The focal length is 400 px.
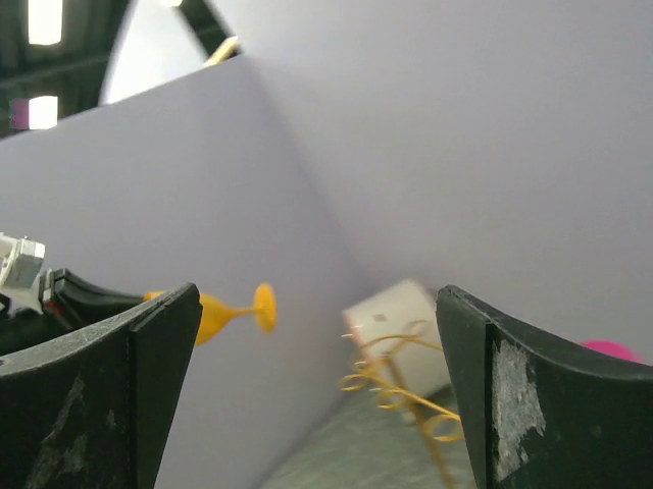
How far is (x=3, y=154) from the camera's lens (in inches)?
28.65

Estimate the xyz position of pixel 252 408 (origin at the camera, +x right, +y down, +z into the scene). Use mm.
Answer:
(-190, 388, 930)

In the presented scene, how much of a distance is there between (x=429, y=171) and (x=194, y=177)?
0.514m

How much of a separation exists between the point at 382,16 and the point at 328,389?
849 millimetres

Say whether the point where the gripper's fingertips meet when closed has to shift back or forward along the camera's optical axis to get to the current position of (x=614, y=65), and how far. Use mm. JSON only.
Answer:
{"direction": "forward", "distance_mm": 314}

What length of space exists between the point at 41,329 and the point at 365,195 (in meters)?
0.666

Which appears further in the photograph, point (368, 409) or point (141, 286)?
point (368, 409)

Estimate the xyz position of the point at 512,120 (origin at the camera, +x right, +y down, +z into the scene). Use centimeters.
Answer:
(26.4, -17.9, 59.0)

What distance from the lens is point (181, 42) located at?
1115mm

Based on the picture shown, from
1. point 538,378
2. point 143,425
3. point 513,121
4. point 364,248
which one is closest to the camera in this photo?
point 538,378

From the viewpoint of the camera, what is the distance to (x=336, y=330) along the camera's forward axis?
106.2 centimetres

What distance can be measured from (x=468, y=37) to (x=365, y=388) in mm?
822

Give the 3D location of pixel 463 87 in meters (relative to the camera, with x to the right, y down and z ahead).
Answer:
(0.201, -0.240, 0.619)

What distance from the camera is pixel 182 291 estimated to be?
0.427 ft

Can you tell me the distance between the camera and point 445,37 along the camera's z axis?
597 millimetres

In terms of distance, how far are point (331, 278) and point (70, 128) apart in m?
0.667

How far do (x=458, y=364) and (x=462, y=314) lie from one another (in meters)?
0.017

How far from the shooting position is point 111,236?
80.6 cm

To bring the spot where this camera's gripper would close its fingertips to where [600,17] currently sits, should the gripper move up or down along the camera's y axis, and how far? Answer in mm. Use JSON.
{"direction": "up", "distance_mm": 271}

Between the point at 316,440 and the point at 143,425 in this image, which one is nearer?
the point at 143,425

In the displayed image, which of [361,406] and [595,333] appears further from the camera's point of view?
[361,406]

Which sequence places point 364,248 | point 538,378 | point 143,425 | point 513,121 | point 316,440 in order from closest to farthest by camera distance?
point 538,378 → point 143,425 → point 513,121 → point 316,440 → point 364,248

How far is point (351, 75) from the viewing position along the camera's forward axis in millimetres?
776

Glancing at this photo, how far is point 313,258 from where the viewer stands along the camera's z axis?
104.4cm

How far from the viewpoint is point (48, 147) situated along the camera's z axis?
2.506 ft

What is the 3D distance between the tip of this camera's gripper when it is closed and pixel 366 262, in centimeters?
94.5

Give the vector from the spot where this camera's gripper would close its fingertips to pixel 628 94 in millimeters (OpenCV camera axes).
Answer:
(350, -191, 319)
